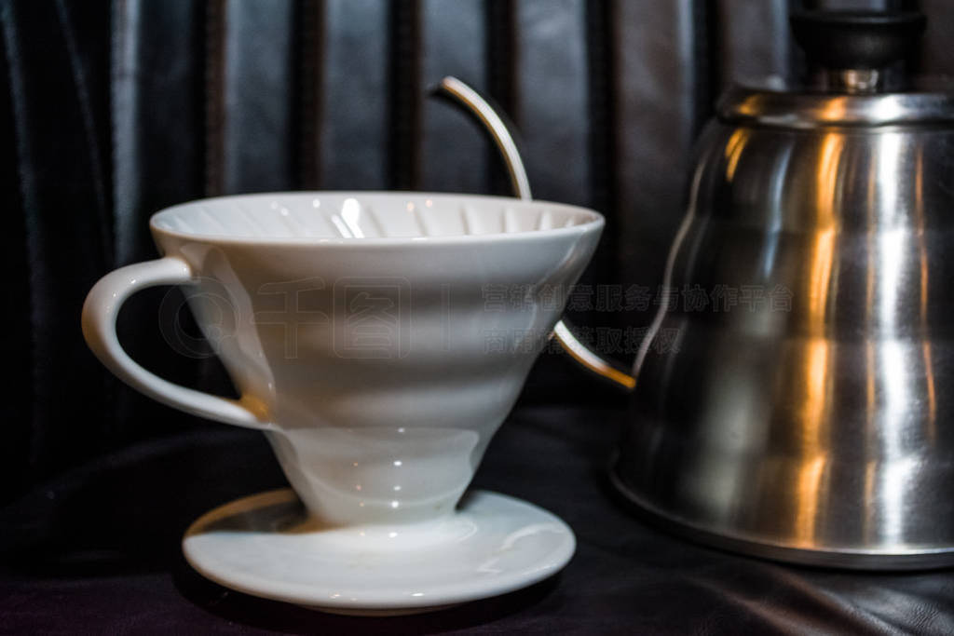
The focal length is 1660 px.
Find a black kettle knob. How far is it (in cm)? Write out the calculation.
Location: (856, 37)
Endpoints: (795, 38), (919, 35)
Size in pixels = sqrt((919 - 795)^2 + (38 - 35)^2) = 124 px
Real size ≈ 3.7 cm
Distance = focal length * real size / size in pixels = 1660 * 3.7 / 124 = 49.5 cm
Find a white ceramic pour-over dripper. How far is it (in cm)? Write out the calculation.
Location: (361, 330)
Endpoints: (83, 330), (549, 330)
Size in pixels = 549 - 83 = 466 px
Real size ≈ 12.0 cm
Distance = focal length * real size / size in pixels = 1660 * 12.0 / 466 = 42.7 cm
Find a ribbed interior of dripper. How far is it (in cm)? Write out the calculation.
Location: (366, 216)
Endpoints: (153, 221), (592, 216)
Size in pixels = sqrt((592 - 153)^2 + (221 - 216)^2) = 439 px
Real size ≈ 13.0 cm
Distance = focal length * real size / size in pixels = 1660 * 13.0 / 439 = 49.2 cm
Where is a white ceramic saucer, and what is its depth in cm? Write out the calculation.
Location: (376, 554)
Endpoints: (185, 554), (571, 554)
Size in pixels = 571 - 185 = 386 px
Real size ≈ 10.3 cm
Distance = focal length * real size / size in pixels = 1660 * 10.3 / 386 = 44.3 cm
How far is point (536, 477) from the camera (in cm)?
54.3
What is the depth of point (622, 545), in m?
0.484
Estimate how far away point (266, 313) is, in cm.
41.8
